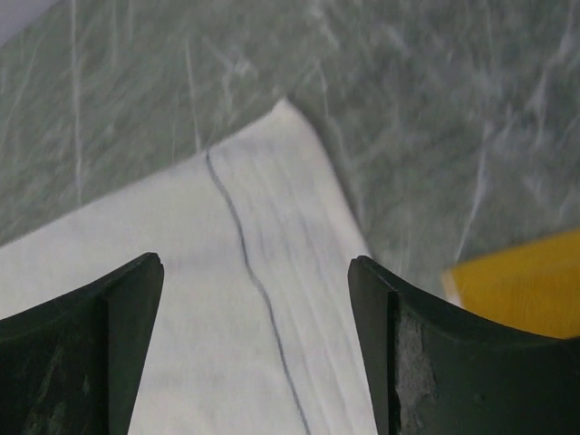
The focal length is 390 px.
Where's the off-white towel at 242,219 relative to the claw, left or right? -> Left.
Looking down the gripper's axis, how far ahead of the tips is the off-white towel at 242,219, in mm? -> 83 mm.
